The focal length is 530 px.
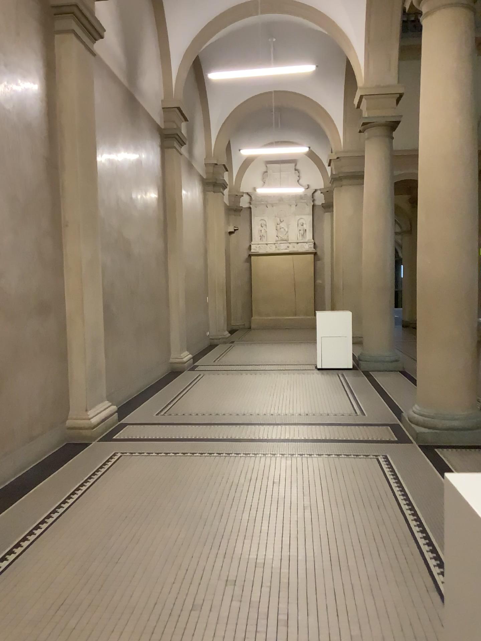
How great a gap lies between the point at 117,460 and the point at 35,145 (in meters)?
2.78

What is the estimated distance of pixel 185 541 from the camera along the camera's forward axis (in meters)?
3.07

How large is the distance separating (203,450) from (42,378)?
5.24 ft

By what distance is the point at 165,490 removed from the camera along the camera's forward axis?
12.6 ft

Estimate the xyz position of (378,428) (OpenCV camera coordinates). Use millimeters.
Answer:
(1278, 1024, 4977)

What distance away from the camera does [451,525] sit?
124 cm

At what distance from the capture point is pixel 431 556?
2.70m

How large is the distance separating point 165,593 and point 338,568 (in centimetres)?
89

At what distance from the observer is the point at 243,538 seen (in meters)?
3.09

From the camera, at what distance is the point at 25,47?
435 centimetres

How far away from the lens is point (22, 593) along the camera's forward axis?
2607mm

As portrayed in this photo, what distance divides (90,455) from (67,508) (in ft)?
3.49

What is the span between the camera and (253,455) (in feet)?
15.1

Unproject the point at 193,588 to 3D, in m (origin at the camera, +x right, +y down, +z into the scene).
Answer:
(-0.24, 1.32, 2.60)

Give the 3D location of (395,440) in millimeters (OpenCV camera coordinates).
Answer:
(1367, 1082, 4719)

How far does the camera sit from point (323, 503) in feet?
11.7
